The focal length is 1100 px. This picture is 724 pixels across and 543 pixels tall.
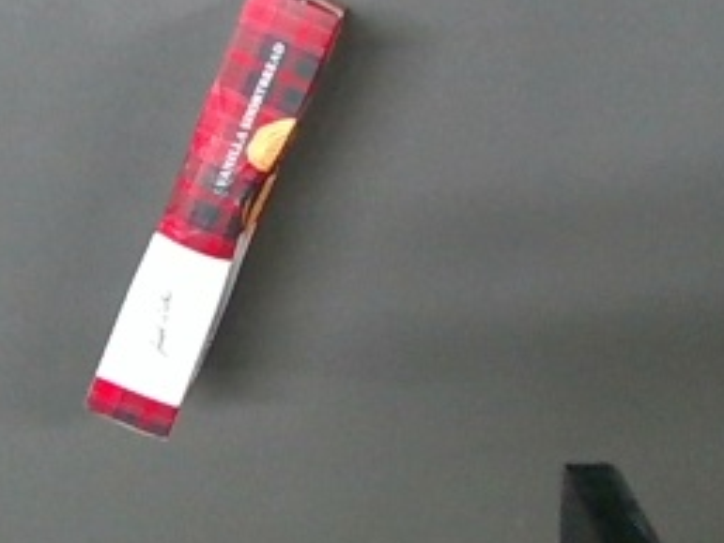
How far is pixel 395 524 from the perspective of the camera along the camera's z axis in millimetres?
614

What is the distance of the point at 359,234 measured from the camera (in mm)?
572

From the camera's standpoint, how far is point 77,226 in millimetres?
571

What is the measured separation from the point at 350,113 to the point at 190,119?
0.273 feet

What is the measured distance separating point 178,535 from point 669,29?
373 mm

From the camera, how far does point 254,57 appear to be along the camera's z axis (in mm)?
465

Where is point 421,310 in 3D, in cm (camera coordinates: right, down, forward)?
(3.0, 1.9, 58.3)

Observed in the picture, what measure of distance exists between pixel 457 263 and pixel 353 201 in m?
0.06

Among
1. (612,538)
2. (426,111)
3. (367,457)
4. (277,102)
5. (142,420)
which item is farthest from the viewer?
(367,457)

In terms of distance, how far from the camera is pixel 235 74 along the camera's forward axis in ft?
1.54

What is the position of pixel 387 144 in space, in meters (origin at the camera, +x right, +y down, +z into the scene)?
(0.013, -0.066, 0.561)

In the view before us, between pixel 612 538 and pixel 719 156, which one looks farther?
pixel 719 156

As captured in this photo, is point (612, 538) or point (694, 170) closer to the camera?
point (612, 538)

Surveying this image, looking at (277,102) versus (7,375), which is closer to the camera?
(277,102)

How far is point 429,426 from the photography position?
60.0 centimetres

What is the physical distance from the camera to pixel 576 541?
0.449 feet

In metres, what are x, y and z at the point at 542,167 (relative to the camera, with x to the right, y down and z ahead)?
(0.092, -0.055, 0.565)

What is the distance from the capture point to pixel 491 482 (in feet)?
2.00

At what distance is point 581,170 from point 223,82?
199 millimetres

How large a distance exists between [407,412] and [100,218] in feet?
0.63

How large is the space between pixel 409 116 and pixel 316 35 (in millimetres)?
105

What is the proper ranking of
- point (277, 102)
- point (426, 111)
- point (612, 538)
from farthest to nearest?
point (426, 111) > point (277, 102) > point (612, 538)

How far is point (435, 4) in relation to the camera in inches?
21.34
